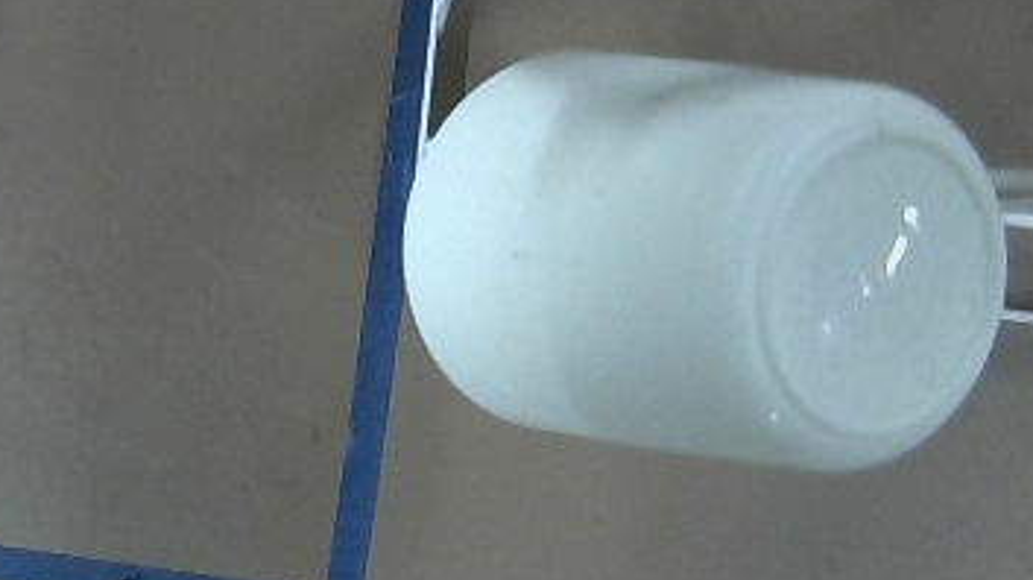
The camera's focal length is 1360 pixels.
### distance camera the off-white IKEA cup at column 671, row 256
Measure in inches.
Approximately 7.8 inches.

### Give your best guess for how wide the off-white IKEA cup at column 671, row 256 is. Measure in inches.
Approximately 2.4 inches.

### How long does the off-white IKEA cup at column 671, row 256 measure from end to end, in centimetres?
Approximately 10.0 centimetres.

